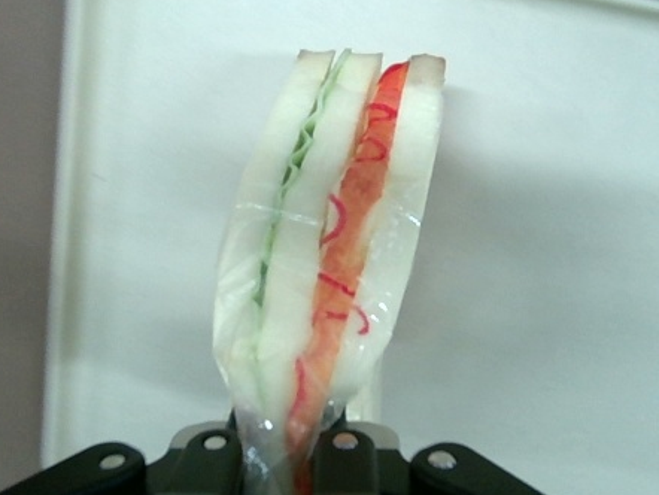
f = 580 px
Operator: Tell me if the tray located at (635, 234) is nearer to the camera than 18cm. Yes or no?
Robot: no
Operator: Where in the image can you see the sandwich?
Robot: (330, 251)
